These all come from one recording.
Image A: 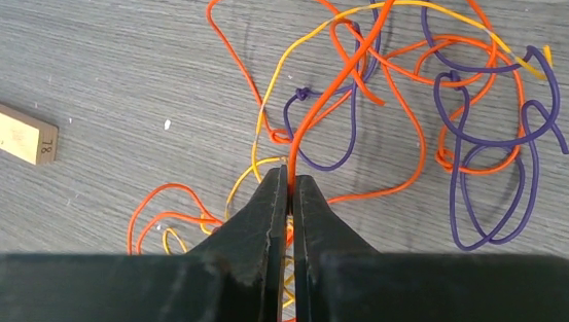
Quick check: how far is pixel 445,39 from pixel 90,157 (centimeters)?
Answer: I'd say 22.5 centimeters.
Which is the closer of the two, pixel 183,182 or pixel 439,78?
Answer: Pixel 439,78 is closer to the camera.
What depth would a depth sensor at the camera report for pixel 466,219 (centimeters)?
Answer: I'd say 19.2 centimeters.
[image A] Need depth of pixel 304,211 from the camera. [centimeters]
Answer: Roughly 10.5 centimeters.
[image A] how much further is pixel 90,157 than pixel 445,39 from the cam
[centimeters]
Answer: Approximately 10.4 centimeters.
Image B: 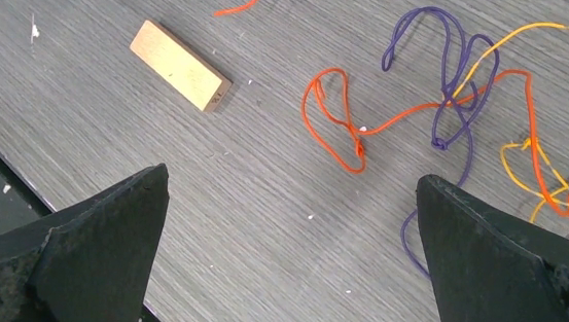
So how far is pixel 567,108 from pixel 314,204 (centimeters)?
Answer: roughly 15.0 centimeters
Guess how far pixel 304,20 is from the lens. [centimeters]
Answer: Pixel 304,20 sits about 27.6 centimeters away.
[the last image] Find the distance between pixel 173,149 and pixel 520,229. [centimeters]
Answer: About 25.4 centimeters, straight-line.
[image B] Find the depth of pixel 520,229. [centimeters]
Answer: Close to 9.4 centimeters.
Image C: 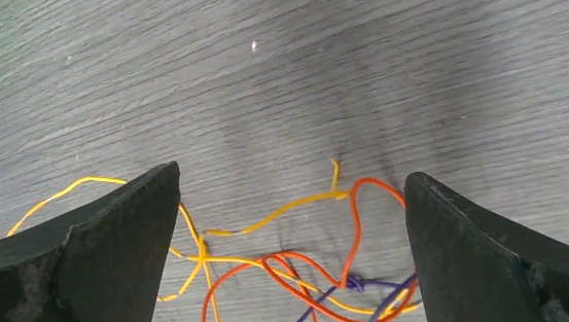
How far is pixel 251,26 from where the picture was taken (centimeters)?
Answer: Depth: 16.8 centimeters.
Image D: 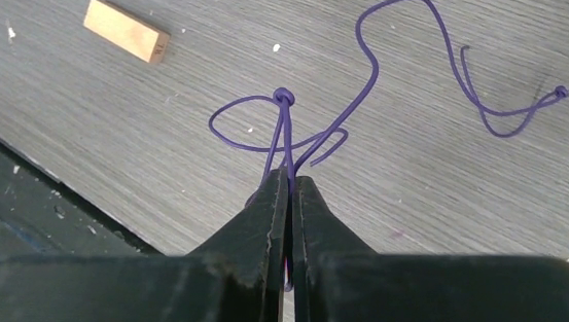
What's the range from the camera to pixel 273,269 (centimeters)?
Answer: About 7.7 centimeters from the camera.
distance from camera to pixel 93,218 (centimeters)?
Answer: That's 40.0 centimeters.
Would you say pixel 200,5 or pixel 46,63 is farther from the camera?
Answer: My answer is pixel 46,63.
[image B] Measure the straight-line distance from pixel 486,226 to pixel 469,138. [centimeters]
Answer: ~15.9 centimeters
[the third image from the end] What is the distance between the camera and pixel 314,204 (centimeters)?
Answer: I'd say 27.7 centimeters.
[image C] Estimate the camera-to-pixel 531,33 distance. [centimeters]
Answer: Around 13.6 centimeters.
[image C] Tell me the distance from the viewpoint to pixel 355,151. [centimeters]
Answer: 17.1 centimeters.
